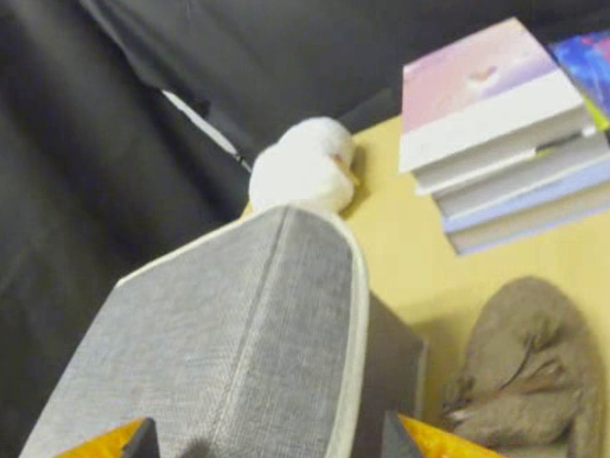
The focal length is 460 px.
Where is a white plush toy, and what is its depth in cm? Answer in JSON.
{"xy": [298, 167], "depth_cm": 51.1}
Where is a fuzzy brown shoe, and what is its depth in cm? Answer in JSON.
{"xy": [527, 390], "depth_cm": 18.3}
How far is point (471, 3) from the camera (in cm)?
55.9
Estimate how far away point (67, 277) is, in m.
0.641
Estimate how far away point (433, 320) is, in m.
0.348
